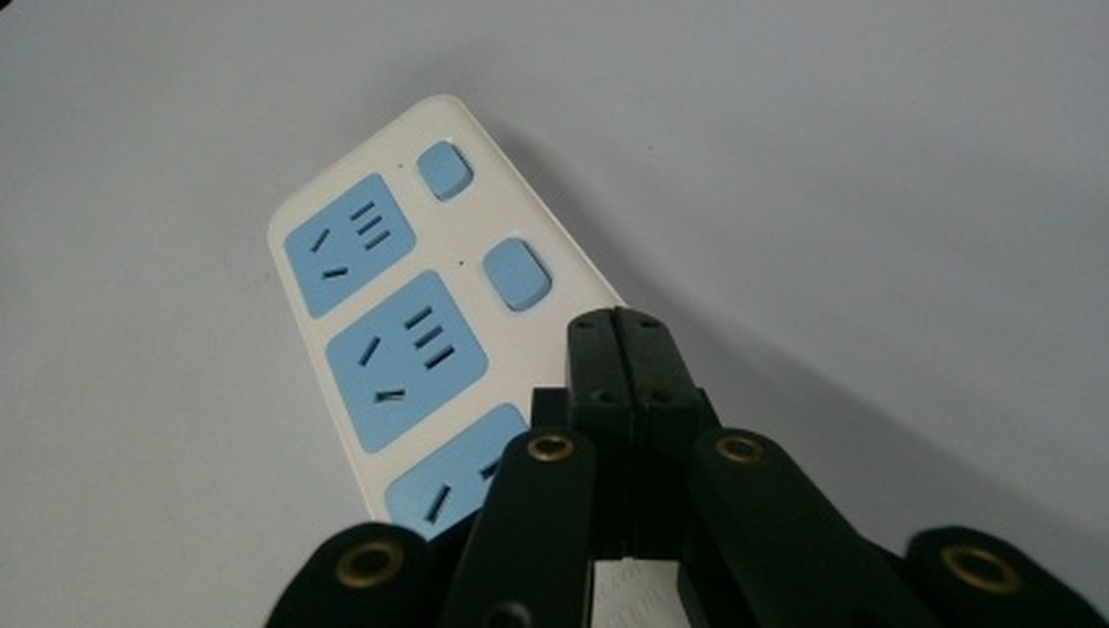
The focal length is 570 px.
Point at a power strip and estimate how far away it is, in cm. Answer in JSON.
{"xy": [440, 281], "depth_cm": 13.7}
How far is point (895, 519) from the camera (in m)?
0.11
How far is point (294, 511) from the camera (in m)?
0.16
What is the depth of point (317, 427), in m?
0.17
